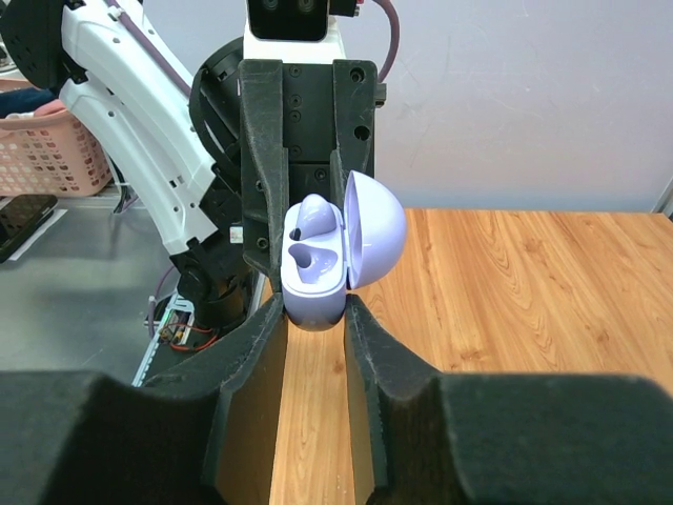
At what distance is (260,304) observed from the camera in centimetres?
58.6

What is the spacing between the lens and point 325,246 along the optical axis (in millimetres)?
130

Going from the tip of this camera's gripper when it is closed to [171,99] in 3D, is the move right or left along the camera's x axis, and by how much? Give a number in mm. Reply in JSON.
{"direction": "left", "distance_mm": 129}

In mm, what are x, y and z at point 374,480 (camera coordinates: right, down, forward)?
(7, 37, 65)

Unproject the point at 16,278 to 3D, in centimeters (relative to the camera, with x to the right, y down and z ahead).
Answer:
(-48.5, 4.4, 61.9)

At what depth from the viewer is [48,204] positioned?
742mm

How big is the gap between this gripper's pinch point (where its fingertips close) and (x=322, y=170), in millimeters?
90

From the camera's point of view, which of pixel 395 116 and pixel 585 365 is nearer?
pixel 585 365

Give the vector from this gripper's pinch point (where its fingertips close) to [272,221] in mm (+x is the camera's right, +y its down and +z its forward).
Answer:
(-18, -31, 14)

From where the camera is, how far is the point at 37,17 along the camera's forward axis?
329 mm

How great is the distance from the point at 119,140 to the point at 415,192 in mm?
523

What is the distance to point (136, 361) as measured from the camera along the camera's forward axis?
0.506 metres

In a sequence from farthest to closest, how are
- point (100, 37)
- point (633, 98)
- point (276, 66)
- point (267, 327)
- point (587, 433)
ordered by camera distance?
point (633, 98)
point (100, 37)
point (276, 66)
point (267, 327)
point (587, 433)

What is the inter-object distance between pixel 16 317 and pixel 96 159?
0.340 meters

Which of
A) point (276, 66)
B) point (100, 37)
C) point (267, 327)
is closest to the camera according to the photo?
point (267, 327)

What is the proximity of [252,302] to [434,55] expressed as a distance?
1.516 feet

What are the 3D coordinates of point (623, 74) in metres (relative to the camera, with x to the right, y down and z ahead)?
(0.448, -0.272, 0.626)

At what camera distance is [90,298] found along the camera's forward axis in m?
0.588

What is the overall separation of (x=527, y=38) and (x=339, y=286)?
645mm

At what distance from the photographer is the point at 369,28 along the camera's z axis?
1.976 ft

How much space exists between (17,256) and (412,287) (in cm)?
63.4

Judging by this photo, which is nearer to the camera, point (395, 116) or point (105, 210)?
point (395, 116)

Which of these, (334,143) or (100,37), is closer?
(334,143)

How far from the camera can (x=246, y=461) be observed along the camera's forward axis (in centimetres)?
7.7

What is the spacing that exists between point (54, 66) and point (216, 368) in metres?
0.405

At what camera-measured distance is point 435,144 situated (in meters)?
0.714

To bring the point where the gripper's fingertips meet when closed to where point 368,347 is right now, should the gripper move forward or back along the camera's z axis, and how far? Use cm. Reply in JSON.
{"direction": "back", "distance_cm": 5.4}
